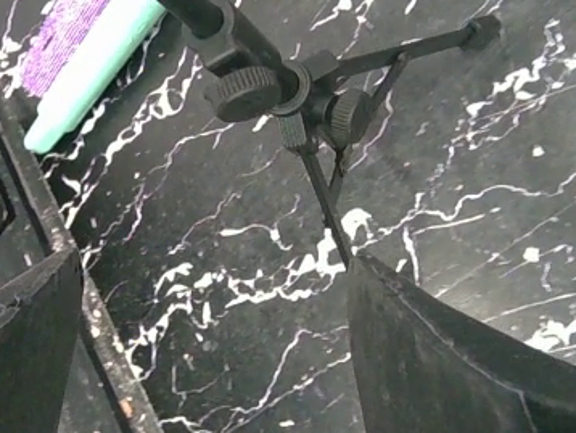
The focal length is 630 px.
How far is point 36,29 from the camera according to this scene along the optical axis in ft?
1.642

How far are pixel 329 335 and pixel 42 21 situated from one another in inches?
13.68

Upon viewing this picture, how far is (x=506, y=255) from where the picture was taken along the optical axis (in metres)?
0.318

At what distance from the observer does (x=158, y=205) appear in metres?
0.428

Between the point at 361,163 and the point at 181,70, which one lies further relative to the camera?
the point at 181,70

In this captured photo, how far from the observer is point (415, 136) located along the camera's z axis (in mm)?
341

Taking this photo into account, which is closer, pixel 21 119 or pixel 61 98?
pixel 61 98

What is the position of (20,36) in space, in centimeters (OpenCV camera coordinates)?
(-22.9, -15.4, 51.2)

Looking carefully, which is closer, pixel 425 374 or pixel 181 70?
pixel 425 374

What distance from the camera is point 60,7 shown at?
433 mm

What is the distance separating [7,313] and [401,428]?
0.068m

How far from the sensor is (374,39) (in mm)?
354

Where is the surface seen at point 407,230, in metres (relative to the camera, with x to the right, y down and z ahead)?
(0.062, 0.007, 0.343)

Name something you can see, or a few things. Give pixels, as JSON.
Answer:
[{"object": "pole", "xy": [267, 87]}]

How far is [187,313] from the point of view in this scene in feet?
1.358

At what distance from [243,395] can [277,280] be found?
74 mm

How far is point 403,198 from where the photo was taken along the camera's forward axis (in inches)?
13.54

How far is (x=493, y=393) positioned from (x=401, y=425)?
0.121 feet
